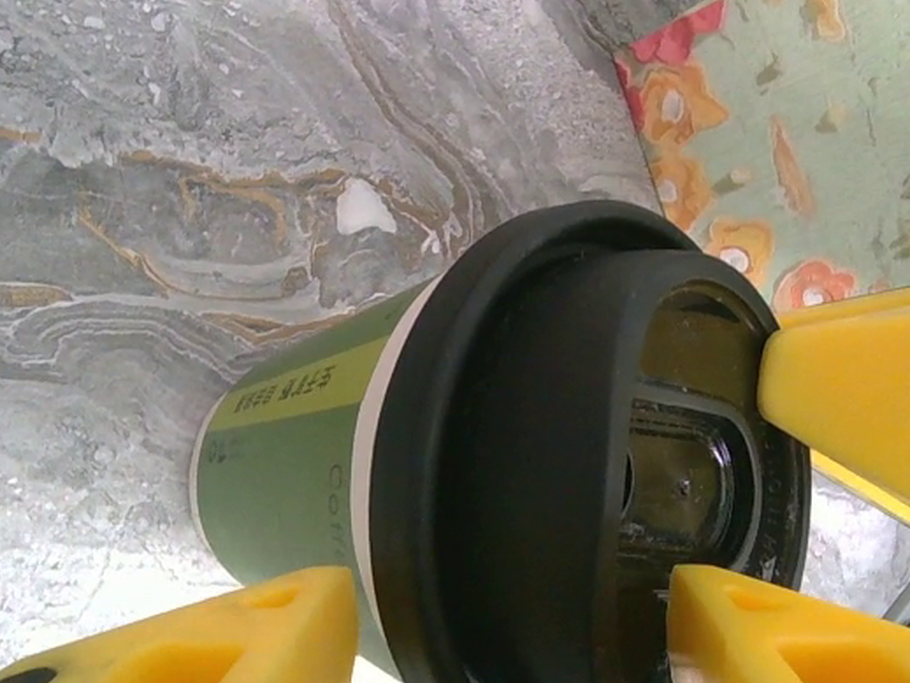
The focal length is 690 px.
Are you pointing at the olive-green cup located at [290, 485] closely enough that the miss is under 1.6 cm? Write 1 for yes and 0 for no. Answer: 0
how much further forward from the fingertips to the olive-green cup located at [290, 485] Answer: 2.6 cm
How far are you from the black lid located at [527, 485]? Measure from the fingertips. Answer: 1.9 cm
